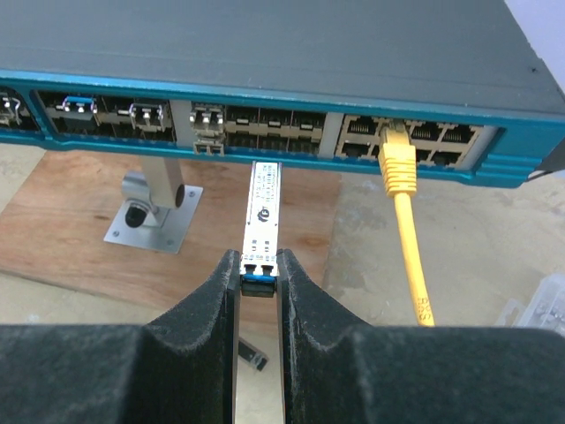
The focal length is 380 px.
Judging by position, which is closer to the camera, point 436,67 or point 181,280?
point 436,67

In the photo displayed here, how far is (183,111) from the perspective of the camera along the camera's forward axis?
0.165 m

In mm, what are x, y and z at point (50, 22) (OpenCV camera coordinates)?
(-110, -90, 175)

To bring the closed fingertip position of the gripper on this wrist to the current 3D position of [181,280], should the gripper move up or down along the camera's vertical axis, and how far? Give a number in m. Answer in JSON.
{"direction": "down", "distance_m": 0.049}

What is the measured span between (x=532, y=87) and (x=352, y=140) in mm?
80

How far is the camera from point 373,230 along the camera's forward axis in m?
0.462

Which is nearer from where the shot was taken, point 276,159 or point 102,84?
point 102,84

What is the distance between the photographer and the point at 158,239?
1.480 ft

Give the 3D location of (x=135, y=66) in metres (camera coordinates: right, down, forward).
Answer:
(-0.062, -0.061, 0.159)

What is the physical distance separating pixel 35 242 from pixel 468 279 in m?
0.515

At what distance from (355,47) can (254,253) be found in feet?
0.354

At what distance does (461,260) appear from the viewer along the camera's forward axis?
0.434 meters

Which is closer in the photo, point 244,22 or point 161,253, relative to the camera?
point 244,22

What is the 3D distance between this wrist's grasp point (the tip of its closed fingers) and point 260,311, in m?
0.264

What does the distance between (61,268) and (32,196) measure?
0.458 feet

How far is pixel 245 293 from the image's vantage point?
139mm

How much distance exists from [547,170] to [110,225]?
17.43 inches

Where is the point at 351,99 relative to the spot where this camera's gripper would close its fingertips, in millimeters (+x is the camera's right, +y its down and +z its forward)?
(37, -73, 9)

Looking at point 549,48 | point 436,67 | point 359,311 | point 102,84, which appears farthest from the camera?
point 549,48

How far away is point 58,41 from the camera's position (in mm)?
166

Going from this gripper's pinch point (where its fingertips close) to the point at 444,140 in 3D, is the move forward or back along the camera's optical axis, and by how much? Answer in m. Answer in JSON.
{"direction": "forward", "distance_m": 0.025}

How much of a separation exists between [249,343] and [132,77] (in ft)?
1.006

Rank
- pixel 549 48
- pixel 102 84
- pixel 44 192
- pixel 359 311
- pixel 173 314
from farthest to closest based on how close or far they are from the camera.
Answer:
1. pixel 44 192
2. pixel 549 48
3. pixel 359 311
4. pixel 102 84
5. pixel 173 314

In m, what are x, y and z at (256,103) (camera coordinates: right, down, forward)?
(-0.011, -0.044, 0.156)

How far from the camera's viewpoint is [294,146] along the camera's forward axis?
18.0cm

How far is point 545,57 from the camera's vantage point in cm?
45.1

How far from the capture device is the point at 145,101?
0.159 m
